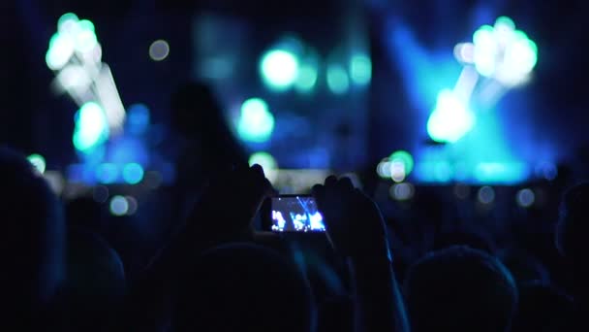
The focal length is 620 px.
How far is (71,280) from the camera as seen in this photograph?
1468 mm

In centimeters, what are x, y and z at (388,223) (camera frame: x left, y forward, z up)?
(-63, 411, -38)

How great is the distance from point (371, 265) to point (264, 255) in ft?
0.79

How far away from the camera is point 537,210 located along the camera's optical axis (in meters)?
7.59

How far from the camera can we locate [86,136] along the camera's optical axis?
14.5 m

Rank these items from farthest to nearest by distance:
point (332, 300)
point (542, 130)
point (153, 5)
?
point (153, 5) > point (542, 130) > point (332, 300)

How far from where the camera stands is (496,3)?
1336 cm

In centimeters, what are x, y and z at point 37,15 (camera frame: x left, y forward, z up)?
(573, 1375, 336)

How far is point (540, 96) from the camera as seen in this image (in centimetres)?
1310

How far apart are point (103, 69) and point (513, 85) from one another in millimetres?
9417

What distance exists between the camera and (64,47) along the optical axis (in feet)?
44.8

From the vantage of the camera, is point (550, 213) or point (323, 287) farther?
point (550, 213)

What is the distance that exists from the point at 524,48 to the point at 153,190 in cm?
842

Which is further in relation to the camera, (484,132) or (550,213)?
(484,132)

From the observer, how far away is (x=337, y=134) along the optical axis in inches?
623

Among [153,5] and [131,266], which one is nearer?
[131,266]

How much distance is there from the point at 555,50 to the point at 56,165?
445 inches

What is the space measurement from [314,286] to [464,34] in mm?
12003

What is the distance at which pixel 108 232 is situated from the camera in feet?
13.2

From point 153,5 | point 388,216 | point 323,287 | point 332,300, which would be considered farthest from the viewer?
point 153,5

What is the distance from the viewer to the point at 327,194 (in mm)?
1470

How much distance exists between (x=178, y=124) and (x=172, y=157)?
322mm

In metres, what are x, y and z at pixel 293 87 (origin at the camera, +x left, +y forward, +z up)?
(0.04, 17.72, 2.24)
